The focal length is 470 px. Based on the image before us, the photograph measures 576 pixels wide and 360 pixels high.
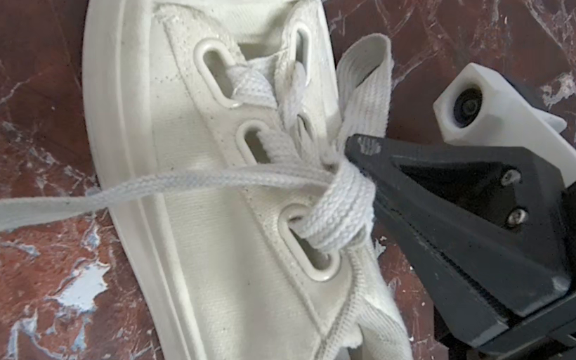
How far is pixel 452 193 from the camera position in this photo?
0.200 meters

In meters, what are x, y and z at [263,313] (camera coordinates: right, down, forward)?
(-0.008, 0.039, 0.146)

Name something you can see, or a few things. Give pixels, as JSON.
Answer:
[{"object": "flat cream lace", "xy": [339, 209]}]

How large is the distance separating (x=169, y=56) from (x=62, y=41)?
53 millimetres

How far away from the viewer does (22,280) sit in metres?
0.166

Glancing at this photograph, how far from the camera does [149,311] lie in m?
0.192

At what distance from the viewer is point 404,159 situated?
182mm

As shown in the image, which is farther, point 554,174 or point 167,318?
point 554,174

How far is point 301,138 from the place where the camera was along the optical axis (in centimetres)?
16.2

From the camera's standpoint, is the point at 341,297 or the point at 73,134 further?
the point at 73,134

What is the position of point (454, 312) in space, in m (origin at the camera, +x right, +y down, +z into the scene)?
(0.060, 0.045, 0.176)

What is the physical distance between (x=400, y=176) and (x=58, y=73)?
0.134 metres

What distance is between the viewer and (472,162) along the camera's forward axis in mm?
189

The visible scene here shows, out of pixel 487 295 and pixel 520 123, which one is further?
pixel 520 123

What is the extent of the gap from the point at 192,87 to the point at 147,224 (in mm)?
47

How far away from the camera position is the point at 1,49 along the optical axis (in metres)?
0.168

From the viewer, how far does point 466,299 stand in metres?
0.172

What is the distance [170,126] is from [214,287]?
0.053 meters
